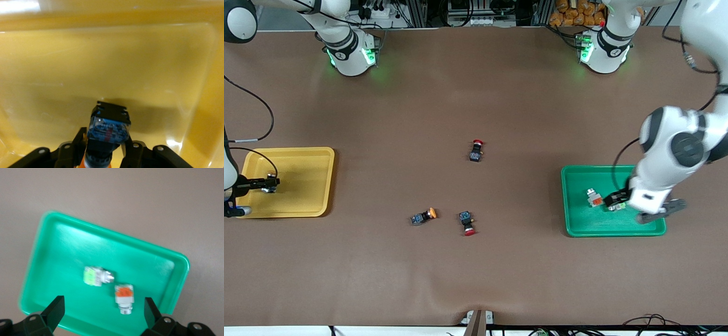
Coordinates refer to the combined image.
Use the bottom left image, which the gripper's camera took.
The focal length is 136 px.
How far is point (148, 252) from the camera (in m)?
0.310
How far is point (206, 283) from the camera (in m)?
0.311
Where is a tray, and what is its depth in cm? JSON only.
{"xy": [55, 252], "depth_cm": 32.5}
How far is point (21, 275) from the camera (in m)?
0.335
